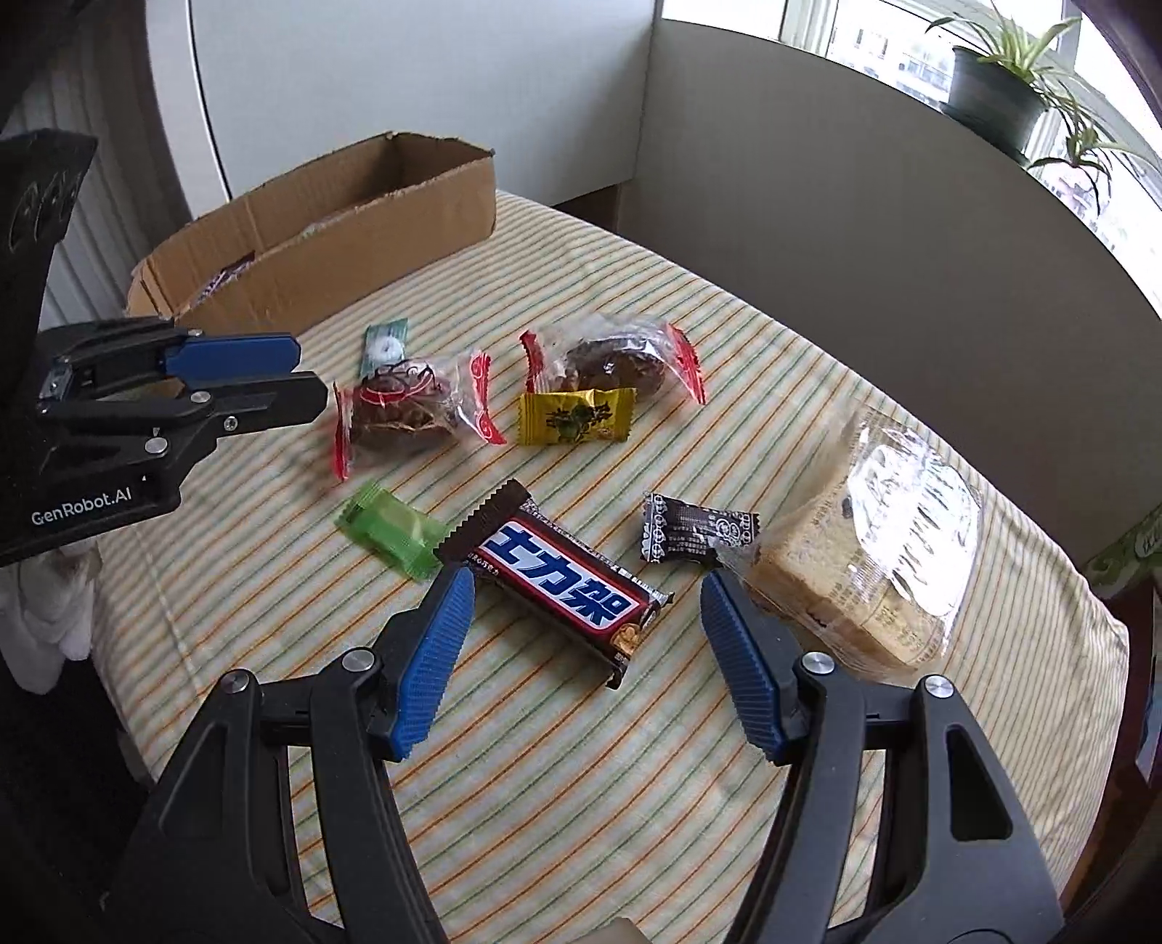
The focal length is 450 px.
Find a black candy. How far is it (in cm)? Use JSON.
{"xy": [698, 533], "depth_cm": 16.4}
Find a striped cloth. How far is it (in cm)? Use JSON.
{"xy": [582, 763], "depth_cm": 12.2}
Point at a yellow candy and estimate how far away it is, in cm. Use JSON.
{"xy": [574, 413], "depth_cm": 18.1}
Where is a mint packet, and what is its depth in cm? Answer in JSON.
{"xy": [386, 348], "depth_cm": 21.6}
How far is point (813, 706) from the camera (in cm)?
6.2
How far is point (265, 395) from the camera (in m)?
0.119
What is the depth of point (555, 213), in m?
0.311
